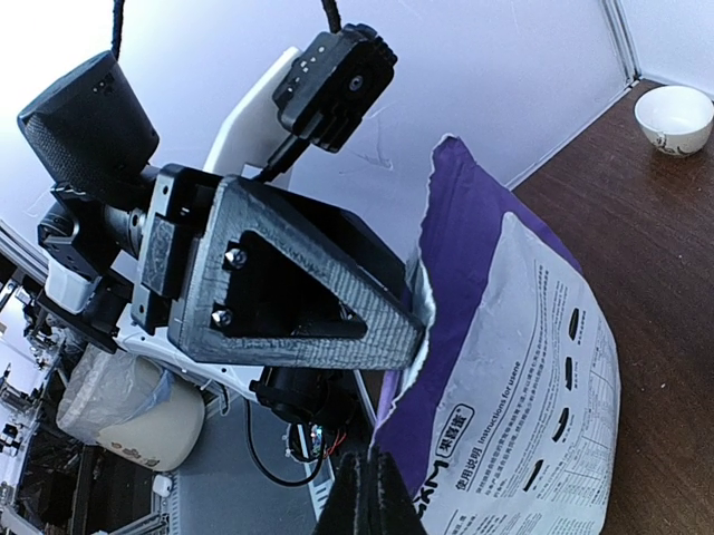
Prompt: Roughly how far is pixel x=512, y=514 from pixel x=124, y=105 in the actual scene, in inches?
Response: ~10.6 inches

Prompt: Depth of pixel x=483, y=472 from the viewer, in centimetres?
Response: ~13.7 centimetres

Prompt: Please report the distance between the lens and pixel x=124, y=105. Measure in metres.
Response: ~0.142 metres

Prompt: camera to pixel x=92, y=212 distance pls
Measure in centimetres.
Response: ~18.4 centimetres

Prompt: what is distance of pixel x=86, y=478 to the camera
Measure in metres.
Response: ~2.228 metres

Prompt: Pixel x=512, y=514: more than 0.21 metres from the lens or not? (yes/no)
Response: No

